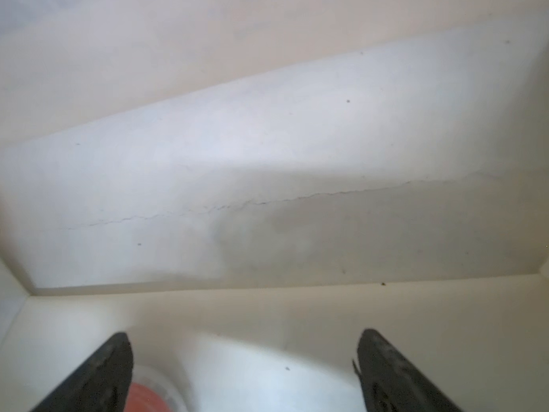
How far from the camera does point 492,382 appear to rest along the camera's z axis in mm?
128

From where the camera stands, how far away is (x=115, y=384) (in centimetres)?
8.1

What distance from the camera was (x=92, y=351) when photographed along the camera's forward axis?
16.4cm

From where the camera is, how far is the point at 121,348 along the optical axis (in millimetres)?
85

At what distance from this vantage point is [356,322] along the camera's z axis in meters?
0.14

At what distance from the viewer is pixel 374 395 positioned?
91mm

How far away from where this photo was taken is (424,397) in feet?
0.23

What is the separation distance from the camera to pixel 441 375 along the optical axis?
0.431 ft
